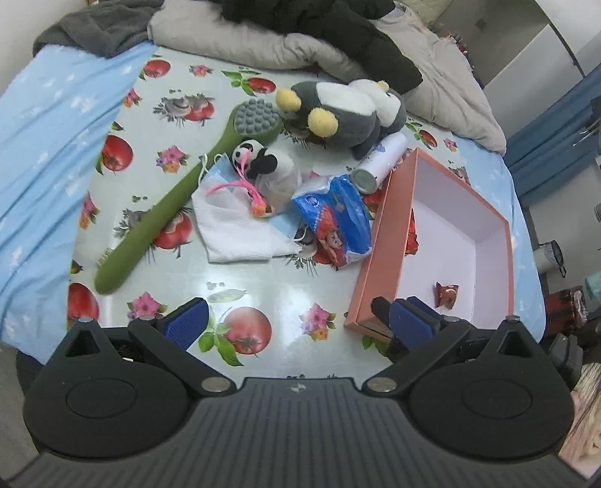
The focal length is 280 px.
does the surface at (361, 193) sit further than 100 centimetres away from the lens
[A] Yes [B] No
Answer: [B] No
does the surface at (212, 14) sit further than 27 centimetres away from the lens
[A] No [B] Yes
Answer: [B] Yes
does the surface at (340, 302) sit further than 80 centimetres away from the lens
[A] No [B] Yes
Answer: [A] No
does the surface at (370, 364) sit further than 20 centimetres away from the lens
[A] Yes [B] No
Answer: [A] Yes
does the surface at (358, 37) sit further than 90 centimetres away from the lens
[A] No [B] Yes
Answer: [A] No
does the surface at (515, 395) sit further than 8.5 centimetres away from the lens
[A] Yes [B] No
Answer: [B] No
